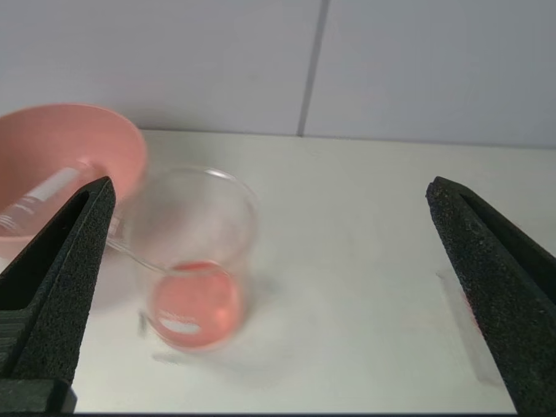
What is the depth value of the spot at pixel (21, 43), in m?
Around 0.340 meters.
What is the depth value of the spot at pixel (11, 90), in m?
Around 0.376 meters.
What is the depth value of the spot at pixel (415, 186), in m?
Around 0.422 meters.
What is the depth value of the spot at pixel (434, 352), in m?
Around 0.305 meters.
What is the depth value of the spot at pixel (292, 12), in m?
Around 0.343 meters.
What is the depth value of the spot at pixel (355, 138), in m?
Around 0.461 meters.
